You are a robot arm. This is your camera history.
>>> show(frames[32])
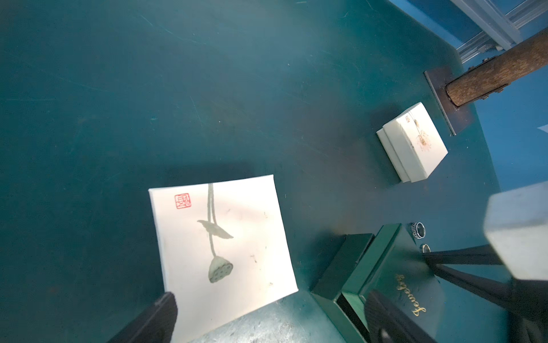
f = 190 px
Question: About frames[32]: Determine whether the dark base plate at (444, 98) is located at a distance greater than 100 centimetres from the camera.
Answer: No

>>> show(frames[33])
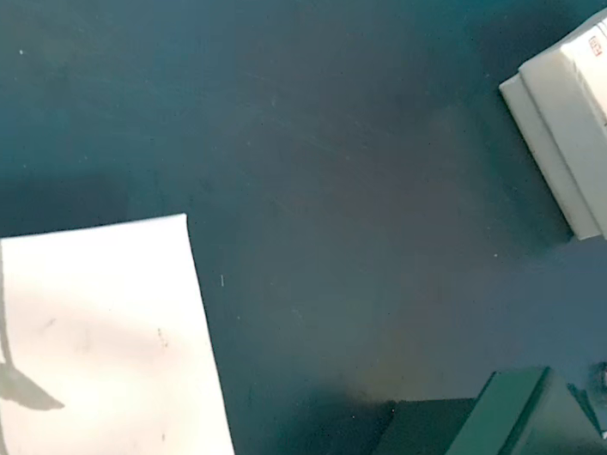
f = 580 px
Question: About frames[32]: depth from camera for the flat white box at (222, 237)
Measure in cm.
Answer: 12.7 centimetres

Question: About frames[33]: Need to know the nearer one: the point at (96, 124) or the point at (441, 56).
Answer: The point at (96, 124)

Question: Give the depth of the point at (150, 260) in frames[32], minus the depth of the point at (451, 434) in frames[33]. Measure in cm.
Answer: -5.9 centimetres

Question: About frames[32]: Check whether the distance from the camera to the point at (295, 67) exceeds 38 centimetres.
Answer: No

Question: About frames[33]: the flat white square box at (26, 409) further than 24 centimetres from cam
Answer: No

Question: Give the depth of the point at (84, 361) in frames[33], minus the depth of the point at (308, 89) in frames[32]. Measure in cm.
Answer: -11.8 centimetres

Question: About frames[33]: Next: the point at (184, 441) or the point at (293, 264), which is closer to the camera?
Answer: The point at (184, 441)

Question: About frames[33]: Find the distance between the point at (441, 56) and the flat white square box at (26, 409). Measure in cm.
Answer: 23.9 centimetres

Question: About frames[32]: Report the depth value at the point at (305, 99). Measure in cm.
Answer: 23.5 centimetres

